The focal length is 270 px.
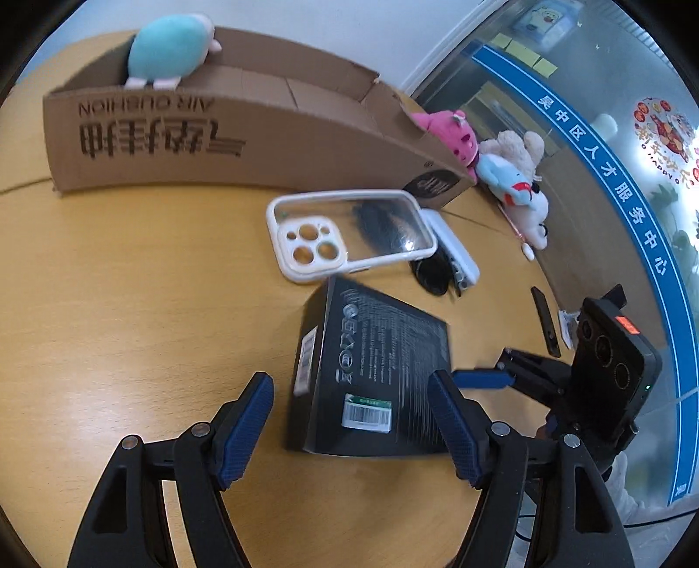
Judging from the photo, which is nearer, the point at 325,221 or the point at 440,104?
the point at 325,221

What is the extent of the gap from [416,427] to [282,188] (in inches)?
8.77

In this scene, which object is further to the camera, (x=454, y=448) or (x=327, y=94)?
(x=327, y=94)

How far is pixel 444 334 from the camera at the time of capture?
0.662ft

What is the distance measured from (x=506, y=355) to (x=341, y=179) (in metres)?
0.224

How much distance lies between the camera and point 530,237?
0.648 m

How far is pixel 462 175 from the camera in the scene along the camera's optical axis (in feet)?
0.894

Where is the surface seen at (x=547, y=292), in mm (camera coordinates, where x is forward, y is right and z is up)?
(605, 555, 24)

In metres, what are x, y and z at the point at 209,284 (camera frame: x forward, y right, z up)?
(0.161, -0.093, 0.011)

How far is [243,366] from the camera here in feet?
0.499

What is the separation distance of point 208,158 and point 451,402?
0.708ft

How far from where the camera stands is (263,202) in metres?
0.212

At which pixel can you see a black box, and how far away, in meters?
(375, 372), 0.156 meters

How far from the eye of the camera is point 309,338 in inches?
6.43

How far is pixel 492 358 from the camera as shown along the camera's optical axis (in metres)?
0.300

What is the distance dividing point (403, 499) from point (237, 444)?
0.165 meters

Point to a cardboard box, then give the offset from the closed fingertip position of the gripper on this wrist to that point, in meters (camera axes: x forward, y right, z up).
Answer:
(227, 131), offset (0.015, -0.085, 0.153)

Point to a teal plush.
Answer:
(170,48)

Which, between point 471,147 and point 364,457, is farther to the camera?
point 471,147

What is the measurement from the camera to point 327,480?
0.147m
